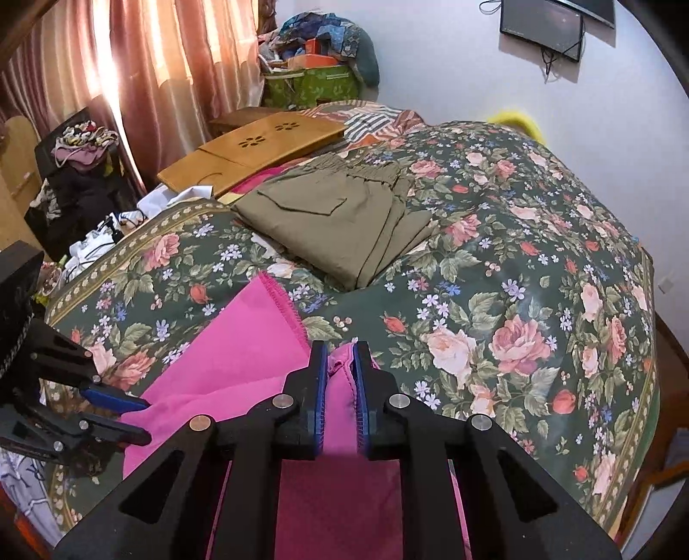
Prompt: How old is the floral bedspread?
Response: I can't tell its age from the photo.

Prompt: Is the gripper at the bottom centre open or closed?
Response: It is closed on a piece of pink cloth.

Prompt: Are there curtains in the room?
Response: Yes, there are curtains at the upper left.

Prompt: Of pixel 172,302 and the wooden lap tray at 249,146, which sits deeper in the scene?
Response: The wooden lap tray at 249,146.

